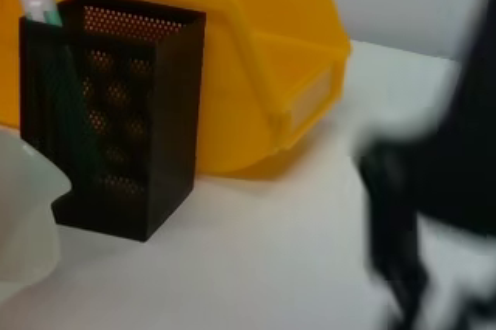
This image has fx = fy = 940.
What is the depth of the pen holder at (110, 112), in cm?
50.2
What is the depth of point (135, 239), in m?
0.50
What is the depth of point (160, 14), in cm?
52.2
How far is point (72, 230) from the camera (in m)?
0.50
